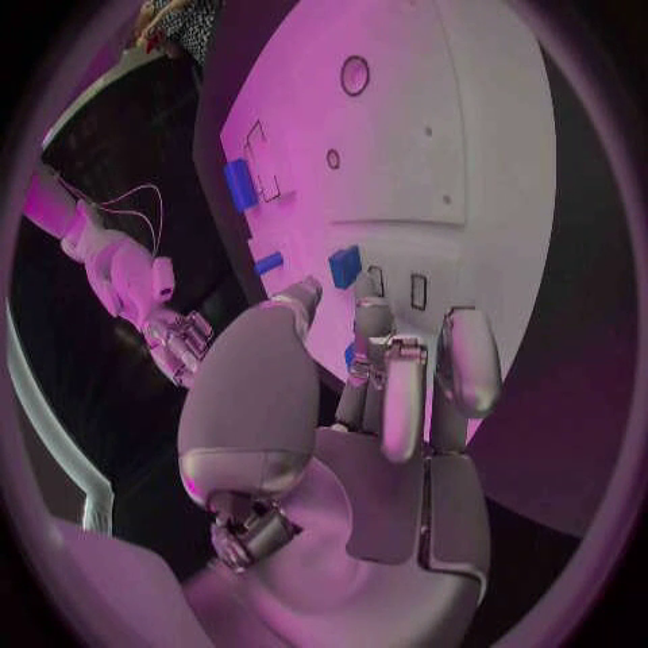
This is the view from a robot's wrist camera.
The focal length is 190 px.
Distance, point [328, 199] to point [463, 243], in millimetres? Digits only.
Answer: 103
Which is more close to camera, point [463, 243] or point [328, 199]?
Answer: point [463, 243]
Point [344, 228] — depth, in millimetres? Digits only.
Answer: 146
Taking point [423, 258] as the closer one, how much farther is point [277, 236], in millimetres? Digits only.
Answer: 122
